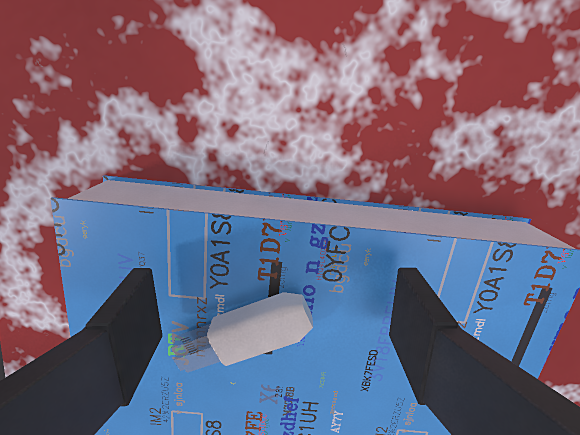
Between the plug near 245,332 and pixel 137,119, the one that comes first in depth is the plug near 245,332.
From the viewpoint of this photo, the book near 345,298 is 119 mm away.
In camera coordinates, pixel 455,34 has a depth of 120 mm.
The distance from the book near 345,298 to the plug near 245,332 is 37 mm.
